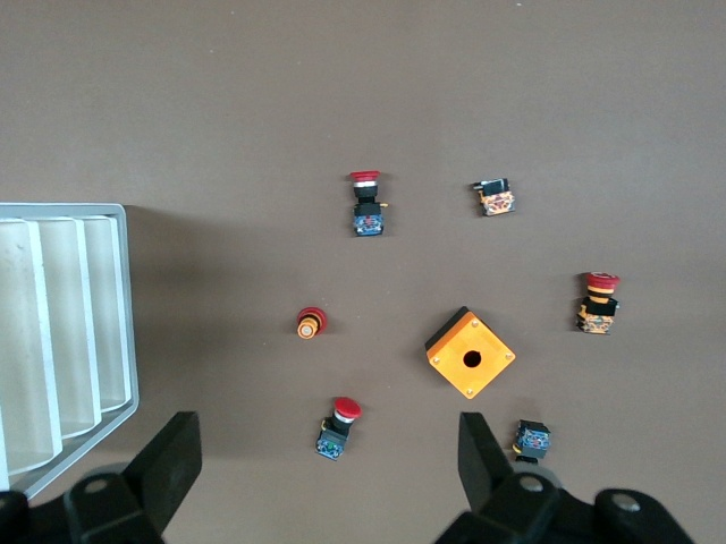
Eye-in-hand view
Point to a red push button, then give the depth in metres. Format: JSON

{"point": [337, 425], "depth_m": 0.583}

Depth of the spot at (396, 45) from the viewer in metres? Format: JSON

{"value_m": 0.526}

